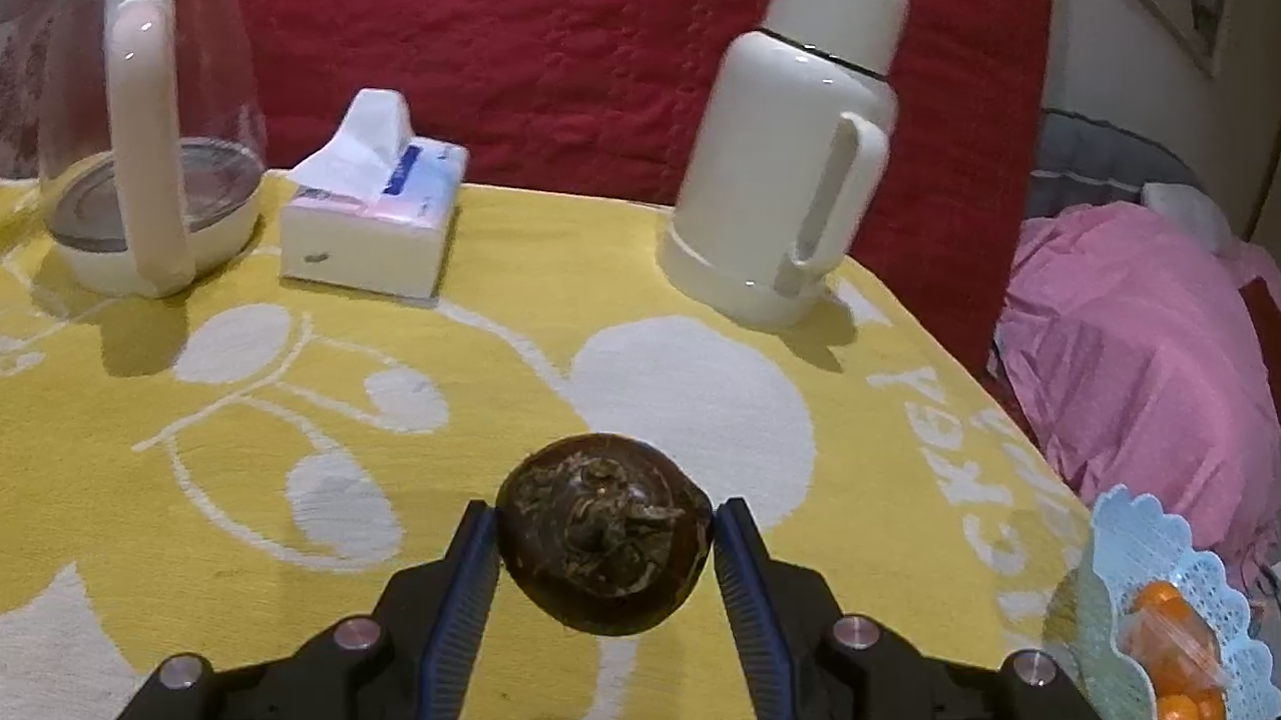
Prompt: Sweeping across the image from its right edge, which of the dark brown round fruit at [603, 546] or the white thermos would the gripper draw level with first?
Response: the white thermos

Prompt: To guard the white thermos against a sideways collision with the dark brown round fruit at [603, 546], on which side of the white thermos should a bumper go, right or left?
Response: left

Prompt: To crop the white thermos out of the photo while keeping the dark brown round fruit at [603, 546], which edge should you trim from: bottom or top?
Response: top

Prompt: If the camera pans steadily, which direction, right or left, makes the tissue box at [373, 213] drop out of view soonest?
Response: right

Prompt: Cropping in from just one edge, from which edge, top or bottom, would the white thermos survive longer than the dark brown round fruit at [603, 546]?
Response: bottom

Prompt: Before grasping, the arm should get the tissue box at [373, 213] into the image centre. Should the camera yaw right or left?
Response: left

